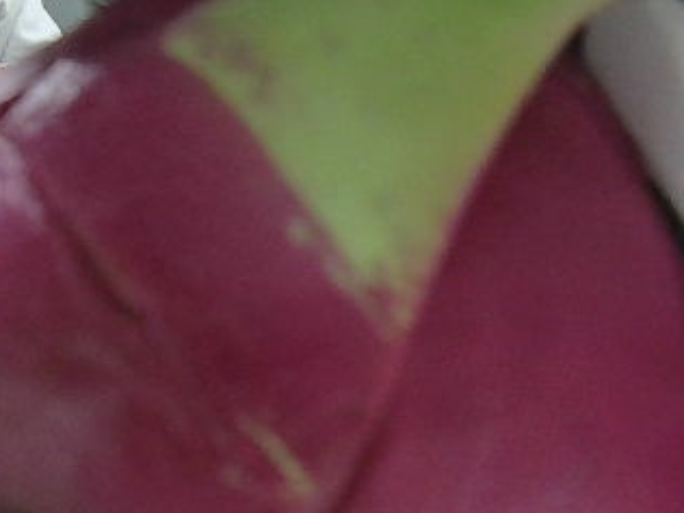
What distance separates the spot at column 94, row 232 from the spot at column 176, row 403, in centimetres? About 1.4 centimetres.
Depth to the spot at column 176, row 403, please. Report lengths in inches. About 2.8 inches.
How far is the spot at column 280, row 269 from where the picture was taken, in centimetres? About 7.2 centimetres.
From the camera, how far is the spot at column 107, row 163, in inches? About 2.9 inches.
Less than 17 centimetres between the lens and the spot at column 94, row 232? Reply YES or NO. YES.
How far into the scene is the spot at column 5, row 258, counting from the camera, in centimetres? About 7.3 centimetres.
